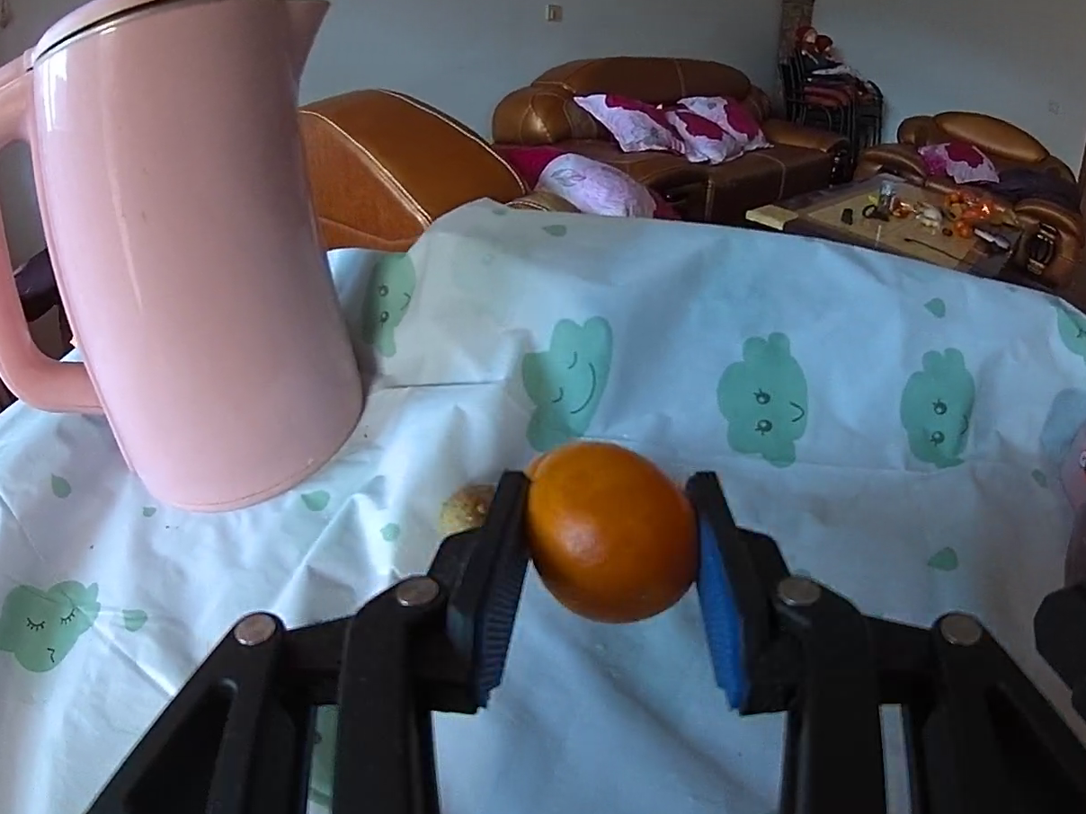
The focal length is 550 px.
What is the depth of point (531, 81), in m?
2.518
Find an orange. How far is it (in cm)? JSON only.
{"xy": [611, 527], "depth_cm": 9.5}
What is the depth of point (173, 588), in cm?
15.1
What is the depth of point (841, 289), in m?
0.267
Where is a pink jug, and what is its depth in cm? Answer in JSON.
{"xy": [182, 340], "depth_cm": 16.4}
